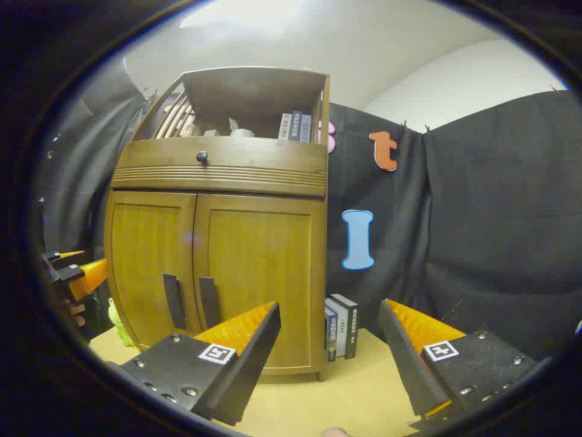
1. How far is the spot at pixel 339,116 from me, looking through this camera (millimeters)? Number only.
933
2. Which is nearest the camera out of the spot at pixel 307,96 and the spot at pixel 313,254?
spot at pixel 313,254
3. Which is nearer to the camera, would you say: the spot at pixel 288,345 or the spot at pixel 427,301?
spot at pixel 288,345
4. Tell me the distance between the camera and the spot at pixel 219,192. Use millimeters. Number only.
393
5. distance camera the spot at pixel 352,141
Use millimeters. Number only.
917
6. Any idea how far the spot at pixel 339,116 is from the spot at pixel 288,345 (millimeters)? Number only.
1167
